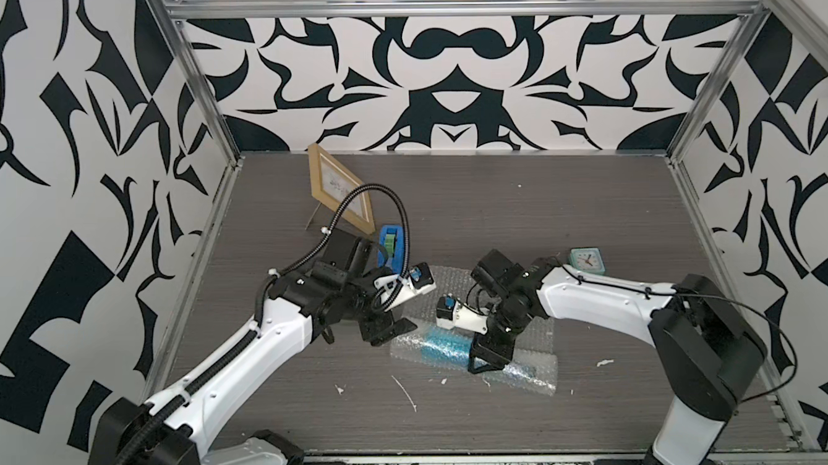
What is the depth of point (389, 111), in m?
1.168
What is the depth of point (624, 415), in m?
0.829
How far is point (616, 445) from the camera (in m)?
0.800
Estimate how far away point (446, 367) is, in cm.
85.8
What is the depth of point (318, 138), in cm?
123.2
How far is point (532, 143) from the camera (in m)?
1.265
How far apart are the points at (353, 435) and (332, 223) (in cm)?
40.9
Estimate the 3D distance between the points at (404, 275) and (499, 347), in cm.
22.8
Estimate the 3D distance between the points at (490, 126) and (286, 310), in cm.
81.2
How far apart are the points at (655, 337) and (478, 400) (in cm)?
44.9
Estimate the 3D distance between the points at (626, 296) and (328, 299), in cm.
35.8
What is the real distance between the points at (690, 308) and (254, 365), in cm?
48.3
